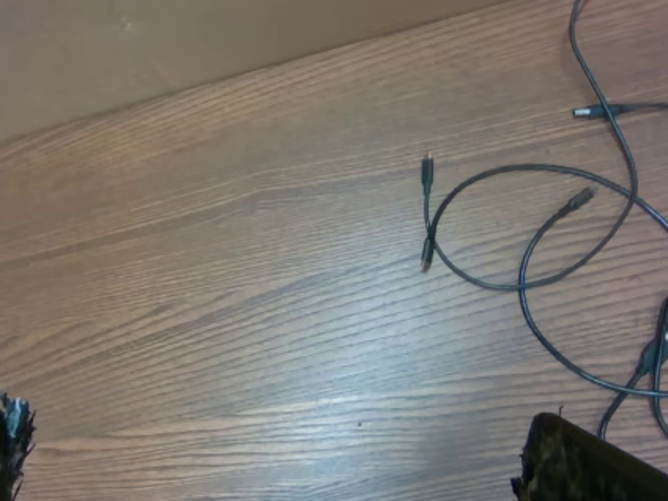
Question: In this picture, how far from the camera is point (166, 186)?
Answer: Around 56.6cm

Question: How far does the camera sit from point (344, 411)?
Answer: Around 48.0cm

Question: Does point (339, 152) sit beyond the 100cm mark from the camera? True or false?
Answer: False

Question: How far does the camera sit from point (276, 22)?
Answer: Around 53.0cm

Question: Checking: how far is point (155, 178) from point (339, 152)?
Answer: Around 21.3cm

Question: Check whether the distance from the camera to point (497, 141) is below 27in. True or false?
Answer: True

